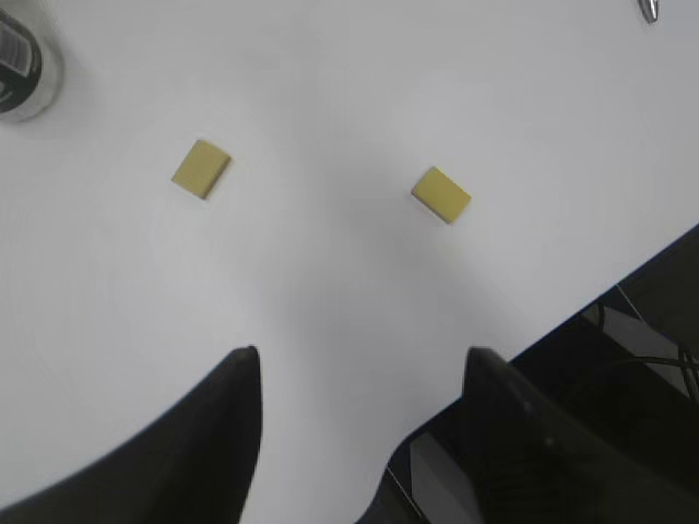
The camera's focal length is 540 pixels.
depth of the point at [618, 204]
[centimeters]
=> 34.9
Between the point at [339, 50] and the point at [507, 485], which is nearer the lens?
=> point at [507, 485]
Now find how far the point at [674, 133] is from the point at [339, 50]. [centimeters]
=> 22.4
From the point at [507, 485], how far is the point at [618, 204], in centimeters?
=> 30.3
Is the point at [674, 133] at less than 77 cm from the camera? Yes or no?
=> yes
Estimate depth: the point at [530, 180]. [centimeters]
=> 34.7
